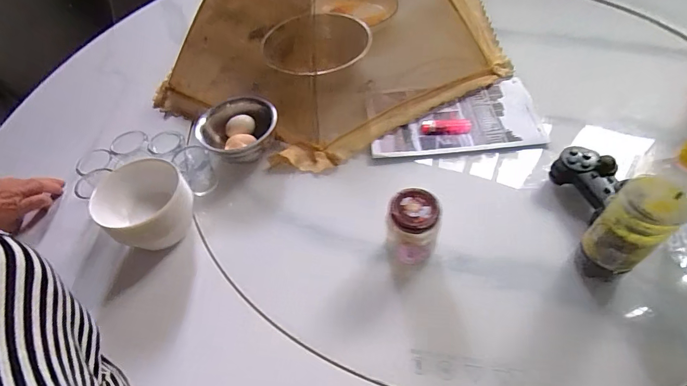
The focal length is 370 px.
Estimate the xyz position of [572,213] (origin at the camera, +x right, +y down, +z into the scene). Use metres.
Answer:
(0.323, 0.029, 0.527)

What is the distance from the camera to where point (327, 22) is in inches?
31.23

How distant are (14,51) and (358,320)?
63.24 inches

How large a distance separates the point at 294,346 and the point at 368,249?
15.7 cm

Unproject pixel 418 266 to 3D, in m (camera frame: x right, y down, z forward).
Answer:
(0.099, 0.096, 0.493)

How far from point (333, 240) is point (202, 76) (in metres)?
0.429

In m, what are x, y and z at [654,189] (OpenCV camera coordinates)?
(0.332, -0.004, 0.398)

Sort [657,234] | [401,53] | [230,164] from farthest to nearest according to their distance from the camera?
[401,53]
[230,164]
[657,234]

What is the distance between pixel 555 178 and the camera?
553mm

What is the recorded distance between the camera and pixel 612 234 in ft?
1.348

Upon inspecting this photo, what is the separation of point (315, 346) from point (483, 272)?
0.763 ft

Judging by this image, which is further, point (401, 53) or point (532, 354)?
point (401, 53)

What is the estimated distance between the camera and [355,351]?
434mm

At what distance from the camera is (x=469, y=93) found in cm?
69.3

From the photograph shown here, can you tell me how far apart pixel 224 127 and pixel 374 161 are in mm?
270

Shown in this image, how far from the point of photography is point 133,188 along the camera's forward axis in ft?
1.773

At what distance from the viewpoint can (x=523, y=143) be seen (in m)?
0.612

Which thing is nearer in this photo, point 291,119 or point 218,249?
point 218,249

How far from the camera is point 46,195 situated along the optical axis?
581 millimetres

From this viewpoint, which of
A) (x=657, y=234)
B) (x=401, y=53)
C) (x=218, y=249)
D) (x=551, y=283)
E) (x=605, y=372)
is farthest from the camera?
(x=401, y=53)

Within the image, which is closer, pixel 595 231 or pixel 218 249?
pixel 595 231

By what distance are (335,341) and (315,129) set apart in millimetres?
347

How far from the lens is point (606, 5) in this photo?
1070 mm
